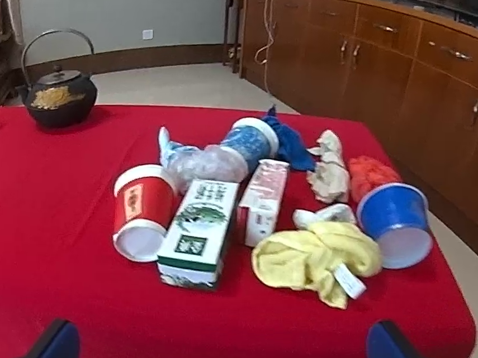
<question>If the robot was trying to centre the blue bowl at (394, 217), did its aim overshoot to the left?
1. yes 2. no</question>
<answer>1</answer>
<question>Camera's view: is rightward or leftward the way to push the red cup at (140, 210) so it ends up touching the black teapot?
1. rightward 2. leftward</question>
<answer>2</answer>
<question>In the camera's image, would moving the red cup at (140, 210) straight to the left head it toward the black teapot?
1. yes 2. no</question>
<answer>1</answer>
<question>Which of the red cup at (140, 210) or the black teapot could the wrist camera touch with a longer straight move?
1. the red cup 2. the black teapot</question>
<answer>2</answer>
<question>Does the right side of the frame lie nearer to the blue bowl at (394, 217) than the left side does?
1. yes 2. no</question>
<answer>1</answer>
